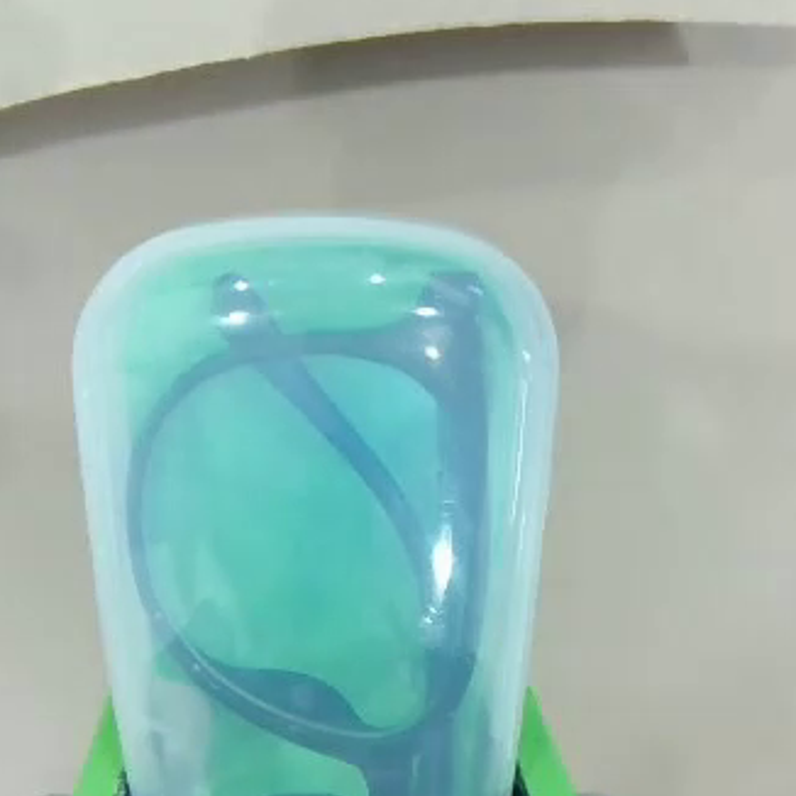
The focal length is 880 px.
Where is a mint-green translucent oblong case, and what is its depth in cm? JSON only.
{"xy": [318, 394], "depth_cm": 10.4}
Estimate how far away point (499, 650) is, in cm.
11.5
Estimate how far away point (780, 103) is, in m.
0.249
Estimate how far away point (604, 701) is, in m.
0.324
